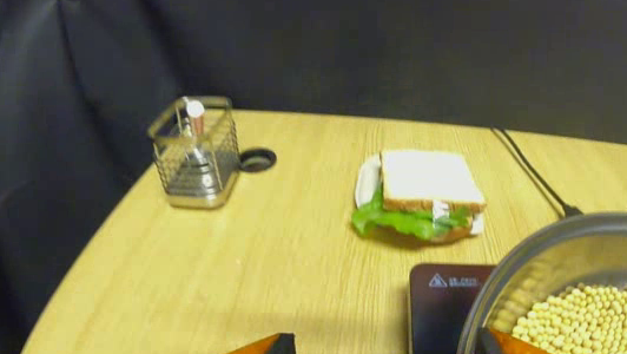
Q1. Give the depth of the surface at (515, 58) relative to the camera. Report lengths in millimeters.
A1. Depth: 531 millimeters.

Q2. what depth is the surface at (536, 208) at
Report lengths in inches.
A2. 17.4 inches.

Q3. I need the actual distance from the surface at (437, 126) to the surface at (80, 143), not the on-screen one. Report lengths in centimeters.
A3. It's about 77.7 centimeters.

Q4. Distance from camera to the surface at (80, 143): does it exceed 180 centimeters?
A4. Nope

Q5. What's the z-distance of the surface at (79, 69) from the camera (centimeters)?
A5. I'd estimate 67.2 centimeters.

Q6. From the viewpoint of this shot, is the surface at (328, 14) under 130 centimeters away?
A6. Yep

